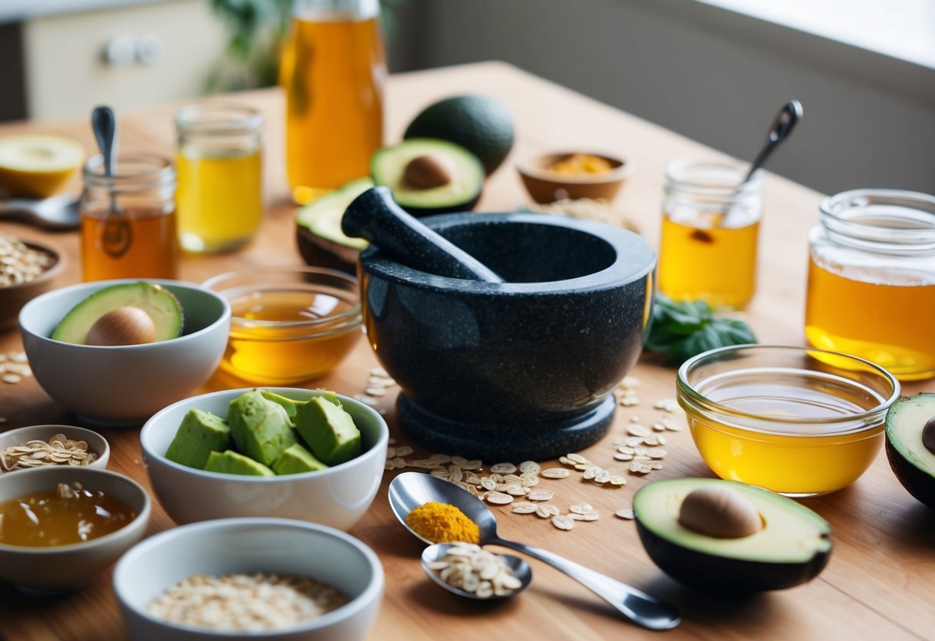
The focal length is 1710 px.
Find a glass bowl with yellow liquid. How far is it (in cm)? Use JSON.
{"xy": [786, 416], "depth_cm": 95.3}
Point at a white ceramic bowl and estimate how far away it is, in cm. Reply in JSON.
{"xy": [264, 491], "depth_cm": 81.3}
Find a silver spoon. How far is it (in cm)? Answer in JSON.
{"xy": [487, 522], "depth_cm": 86.9}
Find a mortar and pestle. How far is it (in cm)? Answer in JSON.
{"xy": [502, 324], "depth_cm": 90.7}
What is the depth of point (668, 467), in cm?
95.2
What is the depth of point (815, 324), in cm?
108.1
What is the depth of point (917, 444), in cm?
89.3
